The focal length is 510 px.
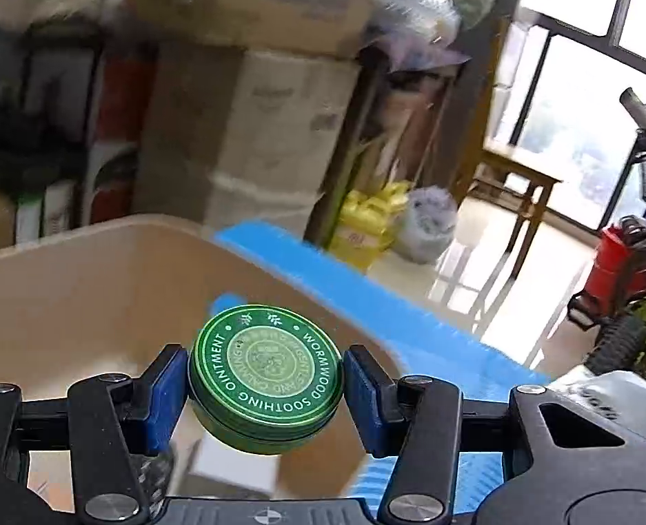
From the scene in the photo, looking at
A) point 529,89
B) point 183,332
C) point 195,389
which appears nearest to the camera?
point 195,389

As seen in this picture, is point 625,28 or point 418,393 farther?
point 625,28

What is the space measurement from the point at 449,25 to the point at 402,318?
126.4 cm

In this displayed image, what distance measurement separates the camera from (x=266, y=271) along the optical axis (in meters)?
0.30

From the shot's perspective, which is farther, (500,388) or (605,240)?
(605,240)

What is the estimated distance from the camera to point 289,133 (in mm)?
1056

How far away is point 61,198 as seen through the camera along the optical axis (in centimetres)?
102.9

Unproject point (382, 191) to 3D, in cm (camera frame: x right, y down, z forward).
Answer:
(19.7, -23.0, 166.7)

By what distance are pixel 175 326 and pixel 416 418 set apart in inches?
10.89

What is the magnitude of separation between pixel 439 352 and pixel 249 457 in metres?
0.27

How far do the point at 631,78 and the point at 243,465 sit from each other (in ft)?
9.97

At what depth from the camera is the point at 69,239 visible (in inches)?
10.45

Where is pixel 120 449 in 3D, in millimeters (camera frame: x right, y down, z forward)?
(-30, 29, 70)

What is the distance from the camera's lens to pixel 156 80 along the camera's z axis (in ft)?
3.23

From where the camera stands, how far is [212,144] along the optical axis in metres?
0.94

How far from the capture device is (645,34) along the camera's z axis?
2294 millimetres

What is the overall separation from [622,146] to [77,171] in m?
2.79

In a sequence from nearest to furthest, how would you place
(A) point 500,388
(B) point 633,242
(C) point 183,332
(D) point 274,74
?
(C) point 183,332 < (A) point 500,388 < (D) point 274,74 < (B) point 633,242

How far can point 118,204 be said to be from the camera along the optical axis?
3.725ft

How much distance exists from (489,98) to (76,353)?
71.93 inches

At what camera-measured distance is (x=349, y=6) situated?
1.01 metres

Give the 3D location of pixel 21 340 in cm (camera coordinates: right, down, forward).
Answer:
(-17.4, 4.8, 26.2)

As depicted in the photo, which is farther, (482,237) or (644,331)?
(482,237)
